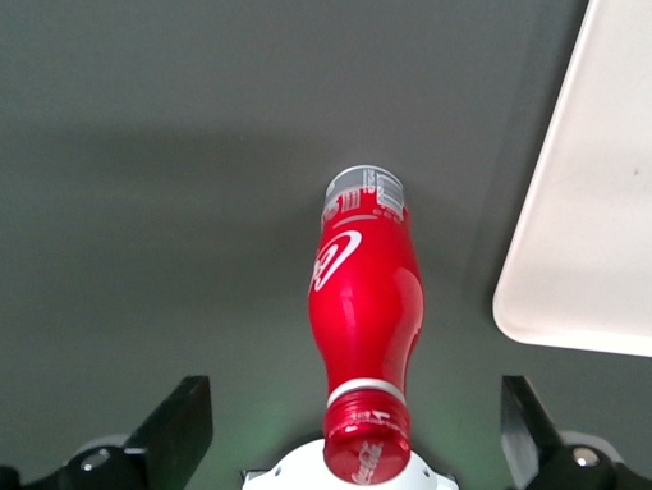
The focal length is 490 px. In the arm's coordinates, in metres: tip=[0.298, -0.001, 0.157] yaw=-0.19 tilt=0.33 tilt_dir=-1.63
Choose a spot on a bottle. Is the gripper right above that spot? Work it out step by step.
Bottle: at (366, 297)
Where the gripper would land: (351, 316)
Offset right in the picture ≈ 0.006 m
Offset up in the picture ≈ 0.002 m
Picture right, in the arm's axes = (cos(yaw), sin(yaw)) = (cos(-0.19), sin(-0.19)) = (0.982, -0.189)
Picture up, in the arm's axes = (-sin(yaw), cos(yaw)) = (0.189, 0.982)
Move = offset right · picture right + offset up · picture up = 0.006 · (0.982, -0.189) + 0.002 · (0.189, 0.982) = (0.006, 0.001) m
Target = tip + move = (0.298, -0.001) + (0.006, 0.001) = (0.304, 0.000) m
Distance to move = √(0.006² + 0.001²) = 0.006 m
Lined up (within 0.02 m)? 0.006 < 0.02, so yes
